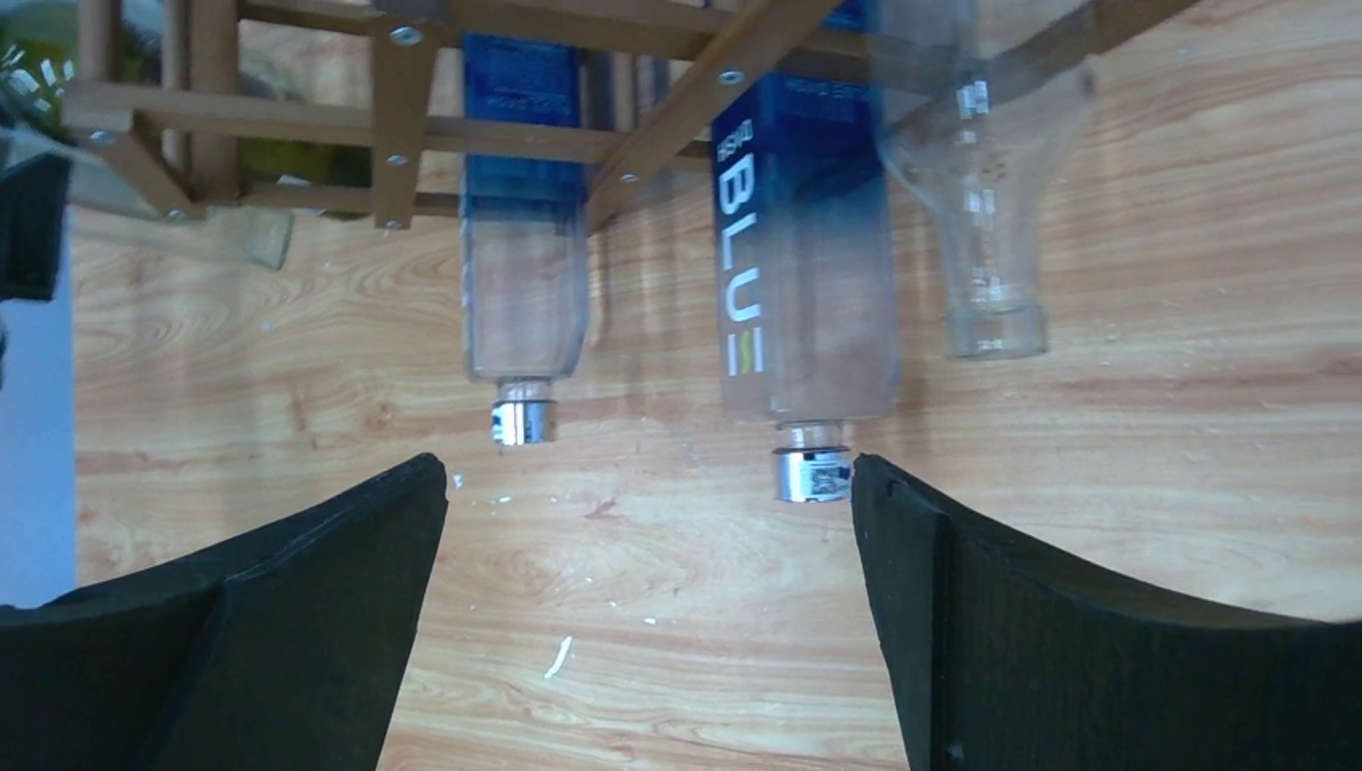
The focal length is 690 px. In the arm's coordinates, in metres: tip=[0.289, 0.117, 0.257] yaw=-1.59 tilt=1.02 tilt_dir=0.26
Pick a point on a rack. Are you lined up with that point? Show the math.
Rack: at (754, 40)
Spot straight below the gripper: (813, 459)
Offset right in the image ~ 0.005 m, ignoring height (the point only appears left of the landing spot because of the viewpoint)
Offset up in the image ~ 0.131 m
Image right, in the arm's axes = (cos(yaw), sin(yaw)) = (cos(-1.59), sin(-1.59)) = (-0.019, -1.000)
Image up, in the arm's axes = (-sin(yaw), cos(yaw)) = (1.000, -0.019)
Move = offset right * image right + offset up * image up = 0.005 * (-0.019, -1.000) + 0.131 * (1.000, -0.019) = (0.131, -0.007) m
Goal = tip + move = (0.289, 0.117) + (0.131, -0.007) = (0.420, 0.110) m
Length of the move = sqrt(0.131**2 + (-0.007)**2) = 0.131 m
Lined up (within 0.02 m)? 0.131 >= 0.02, so no
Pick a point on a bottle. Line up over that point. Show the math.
Bottle: at (802, 196)
Spot straight below the gripper: (813, 459)
Offset right in the image ~ 0.001 m
Offset up in the image ~ 0.107 m
Image right, in the arm's axes = (cos(yaw), sin(yaw)) = (cos(-1.59), sin(-1.59)) = (-0.019, -1.000)
Image up, in the arm's axes = (-sin(yaw), cos(yaw)) = (1.000, -0.019)
Move = offset right * image right + offset up * image up = 0.001 * (-0.019, -1.000) + 0.107 * (1.000, -0.019) = (0.107, -0.003) m
Goal = tip + move = (0.289, 0.117) + (0.107, -0.003) = (0.396, 0.114) m
Length of the move = sqrt(0.107**2 + (-0.003)**2) = 0.107 m
Lined up before moving (within 0.02 m)? 0.107 >= 0.02, so no
